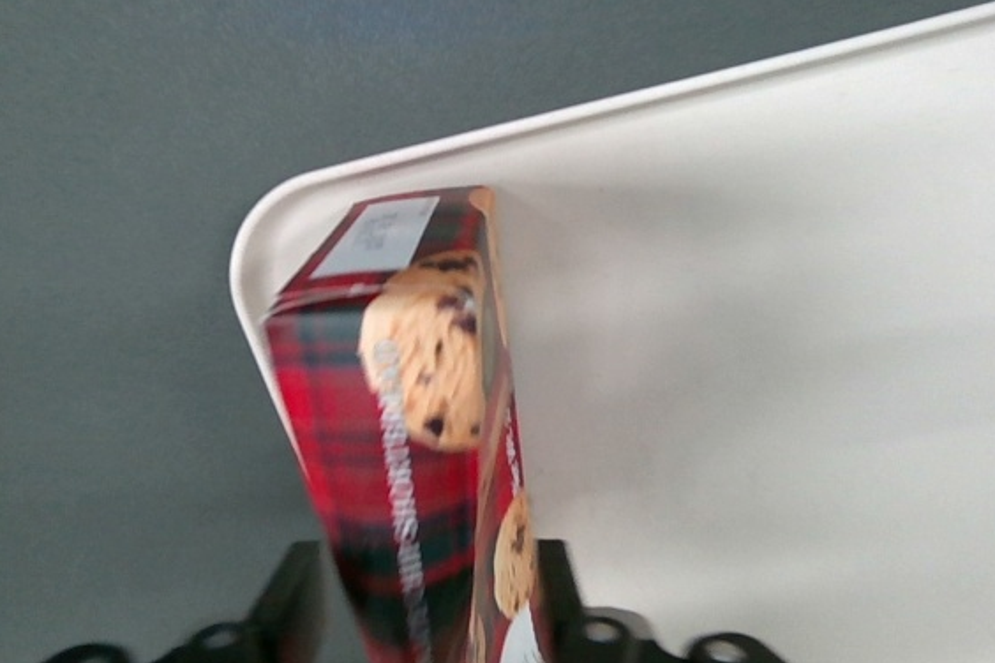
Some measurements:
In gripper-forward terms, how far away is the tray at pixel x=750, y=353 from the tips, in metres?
~0.050 metres
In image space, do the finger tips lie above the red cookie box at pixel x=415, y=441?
no
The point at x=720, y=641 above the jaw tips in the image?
no
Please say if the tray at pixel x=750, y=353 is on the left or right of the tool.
right
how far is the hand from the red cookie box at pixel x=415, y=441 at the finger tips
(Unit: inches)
~2.7 inches
